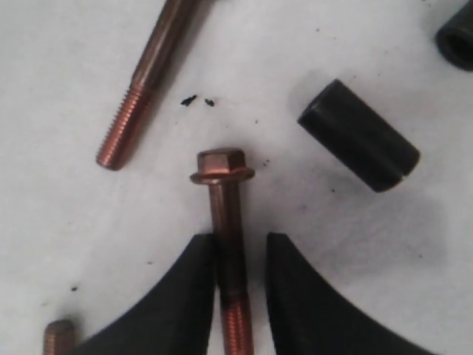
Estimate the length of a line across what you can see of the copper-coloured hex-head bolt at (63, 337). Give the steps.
Actual size: about 1.0 cm
Opposite edges: (43, 337), (75, 337)
Size in the image = 75 - 43 = 32 px
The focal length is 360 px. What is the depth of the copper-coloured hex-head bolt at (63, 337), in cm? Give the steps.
Distance = focal length * actual size / size in the image = 360 * 1.0 / 32 = 11.2 cm
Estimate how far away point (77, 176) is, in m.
0.126
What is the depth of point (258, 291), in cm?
12.6
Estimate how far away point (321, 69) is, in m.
0.121
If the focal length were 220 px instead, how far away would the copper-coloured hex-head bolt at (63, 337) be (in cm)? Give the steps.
Distance = focal length * actual size / size in the image = 220 * 1.0 / 32 = 6.9 cm
